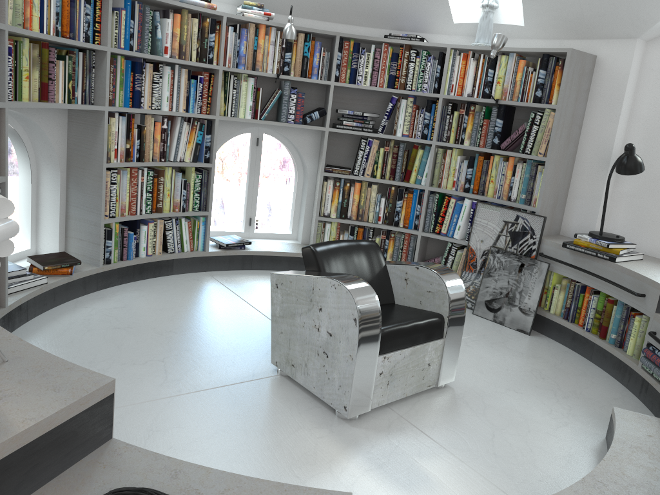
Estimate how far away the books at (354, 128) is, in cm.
500.8
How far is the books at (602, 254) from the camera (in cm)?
394.2
